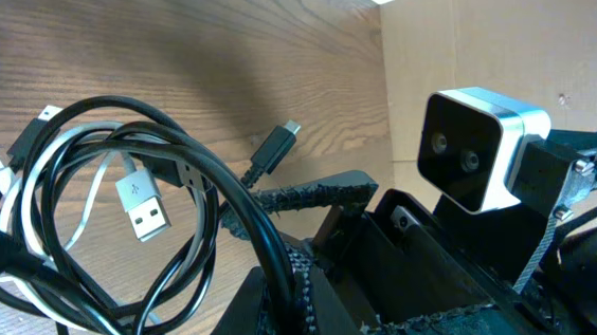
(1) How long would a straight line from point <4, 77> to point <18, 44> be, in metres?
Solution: 0.029
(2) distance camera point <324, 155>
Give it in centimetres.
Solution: 64.4
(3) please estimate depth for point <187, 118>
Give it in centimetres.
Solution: 39.5
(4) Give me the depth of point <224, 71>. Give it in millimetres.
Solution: 445
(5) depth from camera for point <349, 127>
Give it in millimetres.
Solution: 735
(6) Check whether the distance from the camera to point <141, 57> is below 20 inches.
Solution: yes
